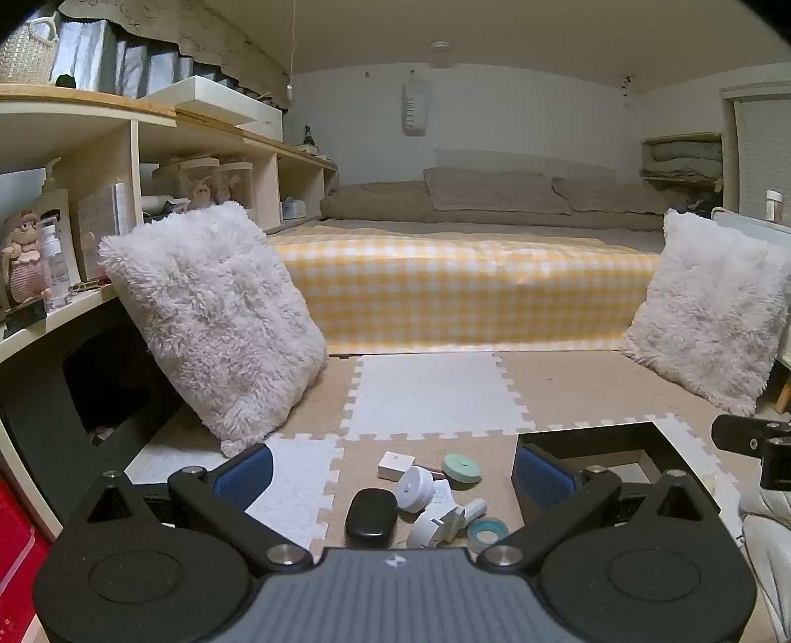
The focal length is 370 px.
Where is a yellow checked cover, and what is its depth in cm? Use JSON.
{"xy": [470, 292], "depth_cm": 71.5}
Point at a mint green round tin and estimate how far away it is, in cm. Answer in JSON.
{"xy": [461, 470], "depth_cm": 42.5}
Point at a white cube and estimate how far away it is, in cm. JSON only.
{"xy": [396, 465], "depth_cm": 44.6}
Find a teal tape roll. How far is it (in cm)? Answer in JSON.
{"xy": [487, 532], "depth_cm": 35.8}
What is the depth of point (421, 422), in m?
0.565
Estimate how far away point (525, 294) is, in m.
0.711
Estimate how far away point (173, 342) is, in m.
0.422
